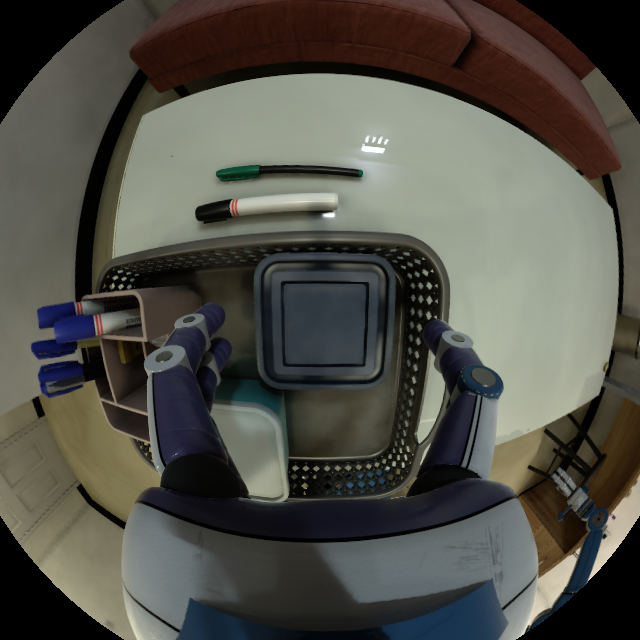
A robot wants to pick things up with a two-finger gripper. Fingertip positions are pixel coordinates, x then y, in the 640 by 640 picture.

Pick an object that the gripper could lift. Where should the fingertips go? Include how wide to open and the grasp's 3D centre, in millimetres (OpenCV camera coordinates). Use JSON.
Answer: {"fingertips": [[264, 190], [264, 225]], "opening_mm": 36, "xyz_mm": [-53, -106, 191]}

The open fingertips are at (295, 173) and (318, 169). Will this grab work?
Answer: No

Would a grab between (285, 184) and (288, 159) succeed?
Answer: Yes

